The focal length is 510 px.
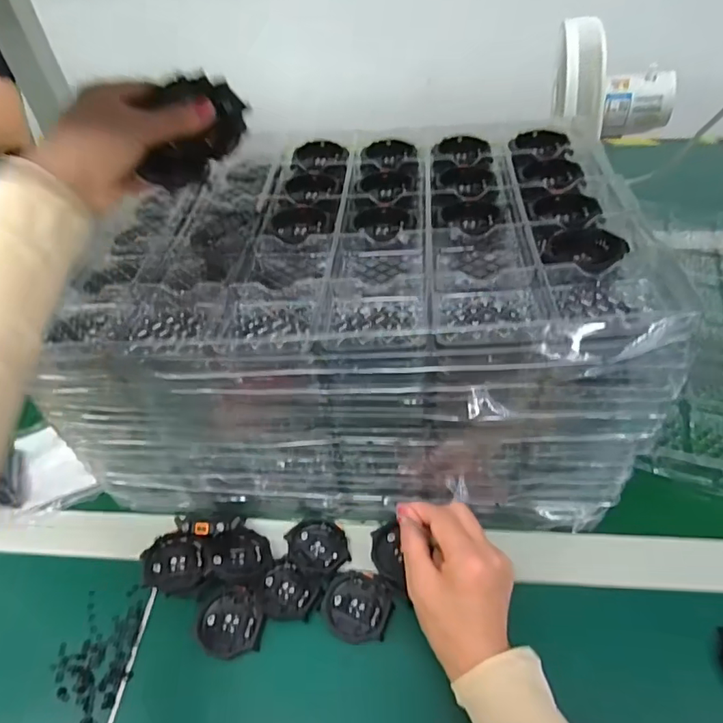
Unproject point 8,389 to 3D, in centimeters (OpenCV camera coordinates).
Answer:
(-18.4, 1.4, 26.4)

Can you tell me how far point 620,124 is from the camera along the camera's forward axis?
1050mm

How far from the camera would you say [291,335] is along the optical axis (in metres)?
0.325

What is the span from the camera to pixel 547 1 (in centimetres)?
100.4

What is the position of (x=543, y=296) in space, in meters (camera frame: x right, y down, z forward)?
(0.114, -0.041, 0.318)

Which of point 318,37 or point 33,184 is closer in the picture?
point 33,184

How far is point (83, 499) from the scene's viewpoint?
18.47 inches

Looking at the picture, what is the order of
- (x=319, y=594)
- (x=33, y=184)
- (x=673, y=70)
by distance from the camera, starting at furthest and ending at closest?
(x=673, y=70) → (x=319, y=594) → (x=33, y=184)

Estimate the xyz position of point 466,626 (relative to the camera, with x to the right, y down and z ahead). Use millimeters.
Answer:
(69, 174, 333)

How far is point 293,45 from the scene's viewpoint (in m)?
1.001

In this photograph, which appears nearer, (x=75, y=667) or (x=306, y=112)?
(x=75, y=667)

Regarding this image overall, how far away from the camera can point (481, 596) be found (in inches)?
13.06

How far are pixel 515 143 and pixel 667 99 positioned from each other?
2.526 feet

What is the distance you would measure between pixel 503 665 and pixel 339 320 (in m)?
0.244

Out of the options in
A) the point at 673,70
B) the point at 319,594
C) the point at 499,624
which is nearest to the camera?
the point at 499,624

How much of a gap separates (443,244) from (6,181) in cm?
27.7

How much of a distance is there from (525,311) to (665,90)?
0.988 meters

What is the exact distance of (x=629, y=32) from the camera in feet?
3.312

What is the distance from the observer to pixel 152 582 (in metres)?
0.391

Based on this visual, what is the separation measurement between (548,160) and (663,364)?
0.227 meters

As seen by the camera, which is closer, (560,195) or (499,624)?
(499,624)

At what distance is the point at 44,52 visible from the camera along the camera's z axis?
0.589 metres

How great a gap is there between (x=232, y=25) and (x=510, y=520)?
0.980 m
